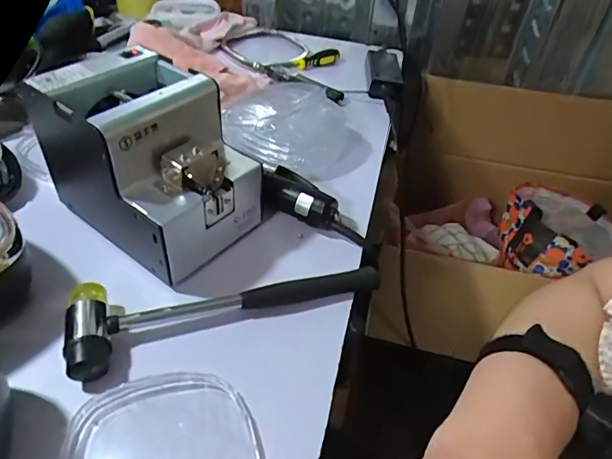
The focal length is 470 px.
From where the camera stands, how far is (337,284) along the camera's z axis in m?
0.447

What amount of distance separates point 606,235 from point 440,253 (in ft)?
1.157

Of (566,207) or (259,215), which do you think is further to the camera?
(566,207)

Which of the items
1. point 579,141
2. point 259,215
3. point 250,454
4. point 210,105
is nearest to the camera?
point 250,454

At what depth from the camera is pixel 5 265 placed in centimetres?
39.2

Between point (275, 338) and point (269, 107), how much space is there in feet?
1.217

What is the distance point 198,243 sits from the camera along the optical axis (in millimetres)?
436

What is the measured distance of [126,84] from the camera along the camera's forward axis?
464 millimetres

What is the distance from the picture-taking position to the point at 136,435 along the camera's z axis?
1.114 feet

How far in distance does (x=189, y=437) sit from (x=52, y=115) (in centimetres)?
28.9

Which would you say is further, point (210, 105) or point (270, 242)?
point (270, 242)

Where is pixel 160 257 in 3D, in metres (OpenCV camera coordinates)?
(-0.128, 0.024, 0.414)

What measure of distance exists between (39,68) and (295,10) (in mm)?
482

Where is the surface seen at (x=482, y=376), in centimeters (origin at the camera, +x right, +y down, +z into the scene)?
(10.7, 8.9, 28.7)

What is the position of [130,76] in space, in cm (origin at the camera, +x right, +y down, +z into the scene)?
(-17.2, -15.0, 46.3)

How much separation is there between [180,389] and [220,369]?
0.033 meters

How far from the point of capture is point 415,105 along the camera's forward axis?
962 millimetres

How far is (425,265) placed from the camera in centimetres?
79.7

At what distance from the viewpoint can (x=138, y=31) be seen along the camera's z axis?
70.4 cm

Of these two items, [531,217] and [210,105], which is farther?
[531,217]

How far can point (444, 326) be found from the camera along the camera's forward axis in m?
0.764

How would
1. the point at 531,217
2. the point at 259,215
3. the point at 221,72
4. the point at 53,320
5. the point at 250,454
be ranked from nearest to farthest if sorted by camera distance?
the point at 250,454, the point at 53,320, the point at 259,215, the point at 221,72, the point at 531,217

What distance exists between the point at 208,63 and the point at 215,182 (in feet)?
1.137
